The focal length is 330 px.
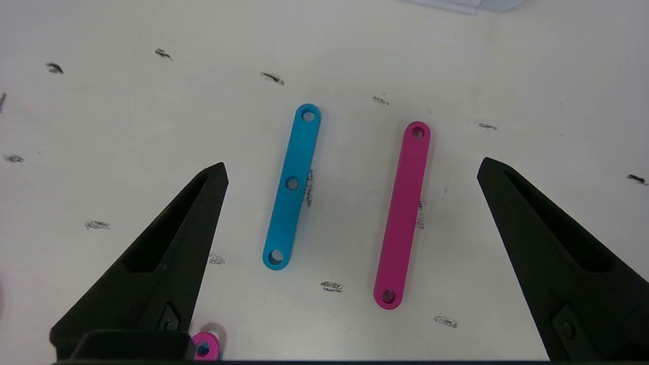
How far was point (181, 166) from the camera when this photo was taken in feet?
0.781

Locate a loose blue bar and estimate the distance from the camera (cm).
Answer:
[292,185], 23.0 cm

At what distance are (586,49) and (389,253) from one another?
0.707 feet

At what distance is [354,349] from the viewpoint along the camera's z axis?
0.212 meters

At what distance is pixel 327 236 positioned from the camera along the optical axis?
0.226 m

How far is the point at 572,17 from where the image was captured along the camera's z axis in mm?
251

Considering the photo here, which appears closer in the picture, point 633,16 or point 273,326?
point 273,326

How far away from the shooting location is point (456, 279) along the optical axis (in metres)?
0.218

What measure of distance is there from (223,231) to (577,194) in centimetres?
24.6

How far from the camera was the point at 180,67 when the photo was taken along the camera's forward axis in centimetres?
25.3

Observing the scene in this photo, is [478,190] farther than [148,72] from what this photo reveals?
No

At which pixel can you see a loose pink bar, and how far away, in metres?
(403, 215), 0.220 metres

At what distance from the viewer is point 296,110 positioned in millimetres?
234

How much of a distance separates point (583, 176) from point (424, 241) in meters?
0.122

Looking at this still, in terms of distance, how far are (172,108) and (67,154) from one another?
0.274 feet

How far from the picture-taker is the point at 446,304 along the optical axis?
21.5cm

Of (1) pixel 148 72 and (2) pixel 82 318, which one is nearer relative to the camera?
(2) pixel 82 318

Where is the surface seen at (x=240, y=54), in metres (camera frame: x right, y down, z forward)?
(-0.067, -0.101, 0.254)

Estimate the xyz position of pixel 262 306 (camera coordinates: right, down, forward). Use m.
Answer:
(-0.043, 0.080, 0.218)
